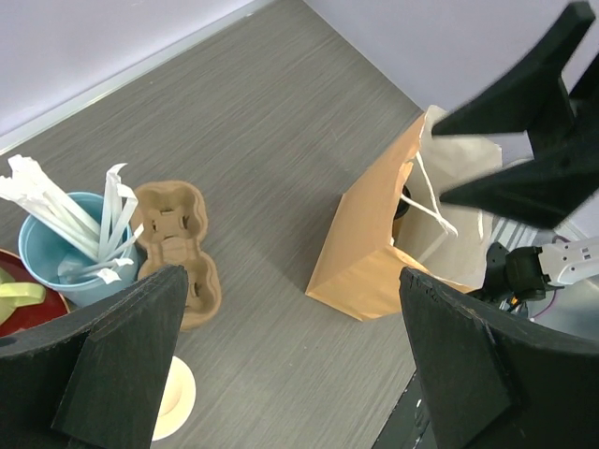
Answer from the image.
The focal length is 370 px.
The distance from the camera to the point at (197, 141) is 64 centimeters.
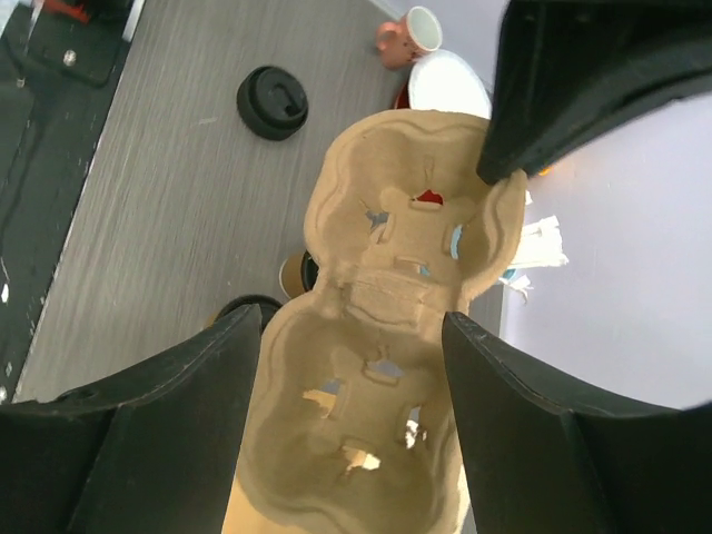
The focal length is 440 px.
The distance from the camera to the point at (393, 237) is 25 centimeters.
